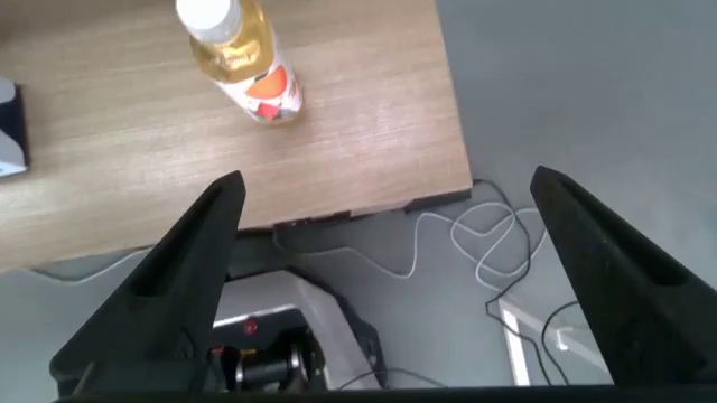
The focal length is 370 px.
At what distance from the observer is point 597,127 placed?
3.785 ft

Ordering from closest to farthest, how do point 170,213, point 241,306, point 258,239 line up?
point 170,213 < point 241,306 < point 258,239

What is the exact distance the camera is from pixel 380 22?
0.417 meters

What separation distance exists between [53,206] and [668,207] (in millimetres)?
1473

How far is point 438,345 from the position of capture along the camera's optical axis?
110.9 centimetres

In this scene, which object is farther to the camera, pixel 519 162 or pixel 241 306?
pixel 519 162

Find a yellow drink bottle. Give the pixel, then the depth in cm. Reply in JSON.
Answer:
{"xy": [242, 56], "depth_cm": 27.2}

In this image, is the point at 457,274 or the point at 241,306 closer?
the point at 241,306

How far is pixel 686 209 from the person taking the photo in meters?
1.111

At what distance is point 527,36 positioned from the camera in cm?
121.0

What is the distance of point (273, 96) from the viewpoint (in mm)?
333

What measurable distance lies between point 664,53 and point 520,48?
1.495ft

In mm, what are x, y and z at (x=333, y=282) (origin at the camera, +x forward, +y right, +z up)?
(1149, -77, -262)

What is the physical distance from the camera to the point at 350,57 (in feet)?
1.358

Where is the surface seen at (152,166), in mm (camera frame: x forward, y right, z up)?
(408, -229, 37)

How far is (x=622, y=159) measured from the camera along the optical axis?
1136 millimetres

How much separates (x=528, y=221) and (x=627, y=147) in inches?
15.35

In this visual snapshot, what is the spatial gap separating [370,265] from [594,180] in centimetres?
74.5
